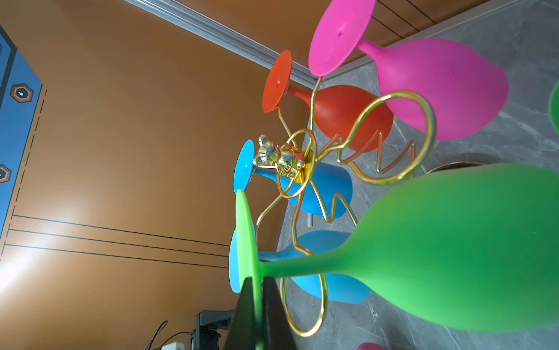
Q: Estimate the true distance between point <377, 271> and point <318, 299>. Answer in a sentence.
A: The straight-line distance between point <377, 271> and point <318, 299> is 0.522 metres.
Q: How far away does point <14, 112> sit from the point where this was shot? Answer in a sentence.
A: The z-distance from the camera to point <14, 112> is 0.496 metres.
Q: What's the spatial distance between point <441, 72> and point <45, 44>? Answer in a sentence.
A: Taking depth into account, point <441, 72> and point <45, 44> are 0.828 metres apart.
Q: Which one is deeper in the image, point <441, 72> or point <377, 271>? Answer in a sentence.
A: Between point <377, 271> and point <441, 72>, the greater distance from the camera belongs to point <441, 72>.
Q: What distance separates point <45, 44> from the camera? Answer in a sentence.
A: The estimated depth of point <45, 44> from the camera is 0.504 metres.
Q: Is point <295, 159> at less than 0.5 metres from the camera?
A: Yes
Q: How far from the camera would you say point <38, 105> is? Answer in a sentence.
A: Relative to the camera, point <38, 105> sits at a depth of 0.515 metres.
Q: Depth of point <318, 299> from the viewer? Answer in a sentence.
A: In camera coordinates, point <318, 299> has a depth of 0.575 metres.
